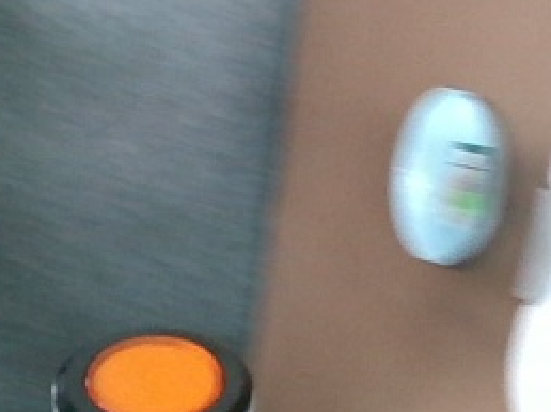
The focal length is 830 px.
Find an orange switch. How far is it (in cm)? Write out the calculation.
Position in the image: (150, 402)
Opposite edges: (86, 379), (225, 379)
Apparent span = 225 - 86 = 139 px
Actual span ≈ 2.4 cm
Depth = focal length · actual span / apparent span = 830 · 2.4 / 139 = 14.3 cm
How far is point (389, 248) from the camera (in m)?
1.01
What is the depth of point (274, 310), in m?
1.44
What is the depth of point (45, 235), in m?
1.53
